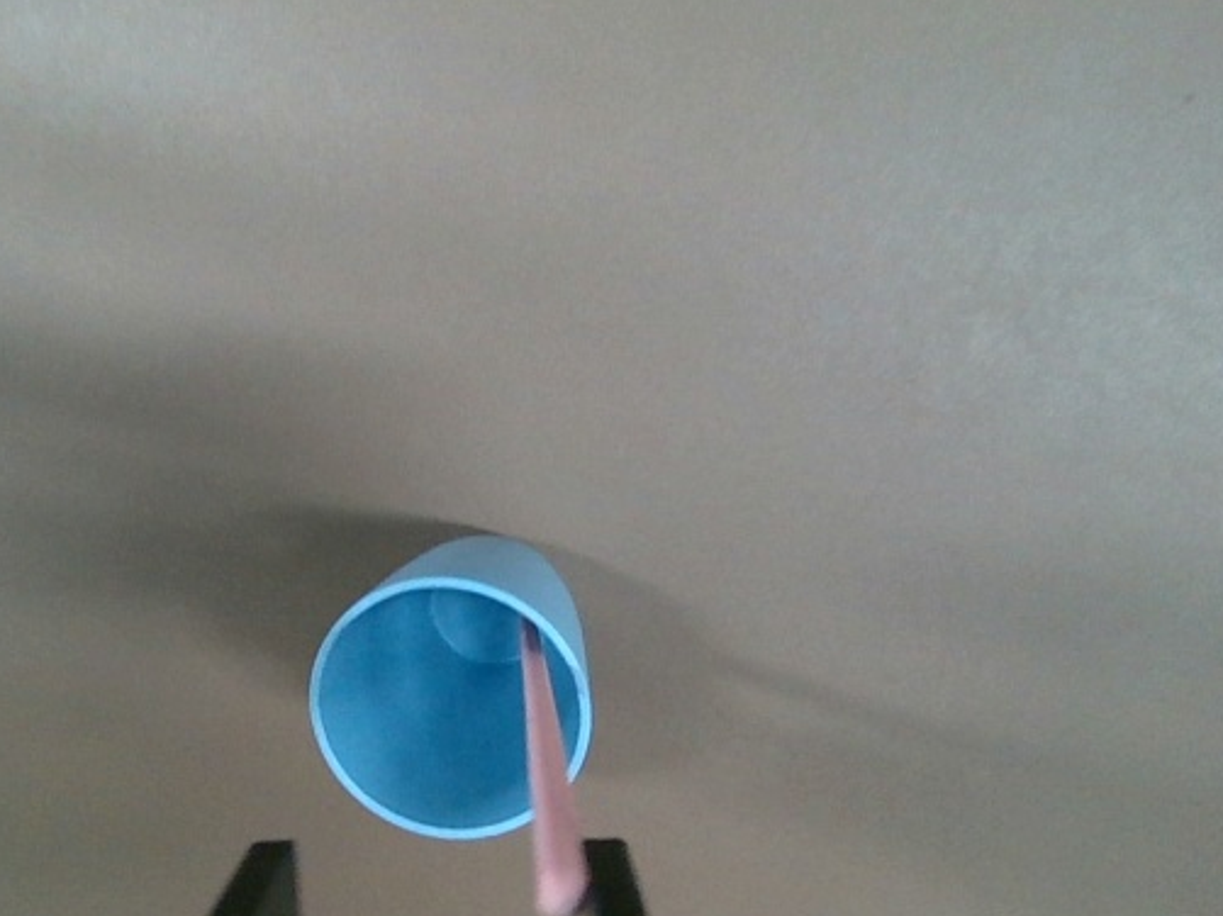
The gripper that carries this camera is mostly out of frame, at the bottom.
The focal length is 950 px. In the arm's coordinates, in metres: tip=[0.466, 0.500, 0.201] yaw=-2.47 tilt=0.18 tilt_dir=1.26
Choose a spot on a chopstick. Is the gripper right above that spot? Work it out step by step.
Chopstick: at (551, 780)
Where the gripper would land: (523, 648)
Offset right in the image ≈ 0.016 m
Offset up in the image ≈ 0.003 m
Image right, in the arm's axes = (cos(yaw), sin(yaw)) = (cos(-2.47), sin(-2.47)) = (-0.783, -0.622)
Image up, in the arm's axes = (-sin(yaw), cos(yaw)) = (0.622, -0.783)
Move = offset right × image right + offset up × image up = 0.016 × (-0.783, -0.622) + 0.003 × (0.622, -0.783) = (-0.011, -0.012) m
Goal = tip + move = (0.466, 0.500) + (-0.011, -0.012) = (0.455, 0.488) m
Distance to move = √((-0.011)² + (-0.012)²) = 0.016 m
Lined up (within 0.02 m)? 0.016 < 0.02, so yes
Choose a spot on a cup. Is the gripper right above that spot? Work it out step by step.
Cup: at (449, 715)
Where the gripper would land: (523, 648)
Offset right in the image ≈ -0.032 m
Offset up in the image ≈ -0.039 m
Image right, in the arm's axes = (cos(yaw), sin(yaw)) = (cos(-2.47), sin(-2.47)) = (-0.783, -0.622)
Image up, in the arm's axes = (-sin(yaw), cos(yaw)) = (0.622, -0.783)
Move = offset right × image right + offset up × image up = -0.032 × (-0.783, -0.622) + (-0.039) × (0.622, -0.783) = (0.001, 0.050) m
Goal = tip + move = (0.466, 0.500) + (0.001, 0.050) = (0.467, 0.550) m
Distance to move = √(0.001² + 0.050²) = 0.050 m
Lined up (within 0.02 m)? 0.050 ≥ 0.02, so no
